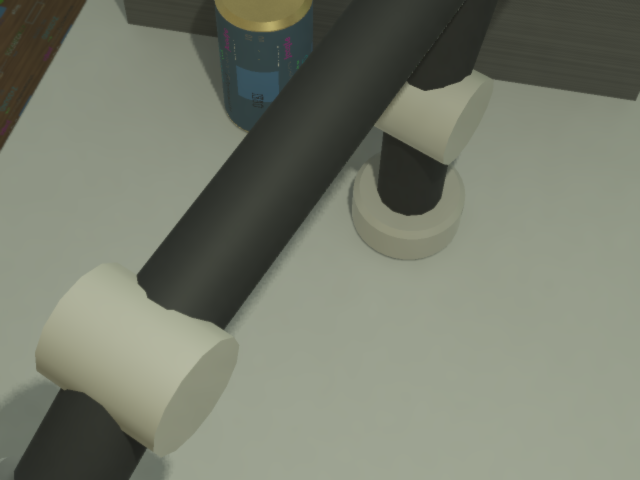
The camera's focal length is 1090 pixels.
Question: i need the depth for the can near 260,52
(in cm) Format: JSON
Answer: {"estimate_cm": 72.8}

Question: Estimate the distance between the camera and the point at 391,181. (in cm) Format: JSON
Answer: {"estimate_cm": 71.3}

Question: How far does the point at 299,427 lie from the point of view of this shot, in cm? Format: JSON
Answer: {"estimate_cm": 69.5}

Question: Now find how far the can near 260,52 is from the point at 299,427. (in cm) Format: JSON
Answer: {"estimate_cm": 24.8}

